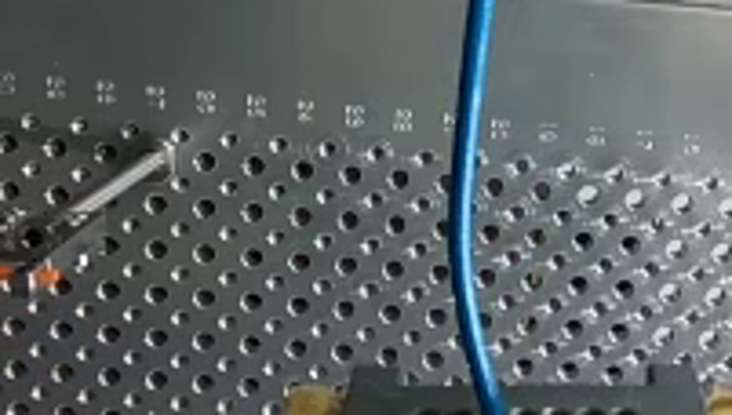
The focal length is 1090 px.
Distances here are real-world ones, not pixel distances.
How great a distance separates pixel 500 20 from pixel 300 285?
141 mm

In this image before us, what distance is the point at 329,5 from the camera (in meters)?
0.446

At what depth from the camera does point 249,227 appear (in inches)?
18.63

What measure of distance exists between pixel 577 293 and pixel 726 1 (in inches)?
5.33

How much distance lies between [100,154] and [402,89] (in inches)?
5.06

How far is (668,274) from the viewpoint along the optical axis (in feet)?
1.499

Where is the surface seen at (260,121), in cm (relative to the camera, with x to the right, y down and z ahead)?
(-4.3, -3.5, 46.2)

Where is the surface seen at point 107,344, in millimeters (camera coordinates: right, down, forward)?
(-111, 60, 495)

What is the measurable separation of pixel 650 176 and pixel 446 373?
124 mm

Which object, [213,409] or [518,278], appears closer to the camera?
[518,278]

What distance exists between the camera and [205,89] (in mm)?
461

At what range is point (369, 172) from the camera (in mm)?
461

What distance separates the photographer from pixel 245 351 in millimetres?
489

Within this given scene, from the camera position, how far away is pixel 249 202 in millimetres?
470

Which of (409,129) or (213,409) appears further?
(213,409)

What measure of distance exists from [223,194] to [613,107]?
0.544 ft

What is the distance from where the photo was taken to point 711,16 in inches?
16.86

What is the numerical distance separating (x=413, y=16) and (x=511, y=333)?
0.141m

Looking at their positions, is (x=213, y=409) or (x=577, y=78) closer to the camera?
(x=577, y=78)

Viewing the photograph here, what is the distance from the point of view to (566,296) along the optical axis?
18.31 inches

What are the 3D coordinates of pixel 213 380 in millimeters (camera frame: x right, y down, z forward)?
(-67, 77, 497)
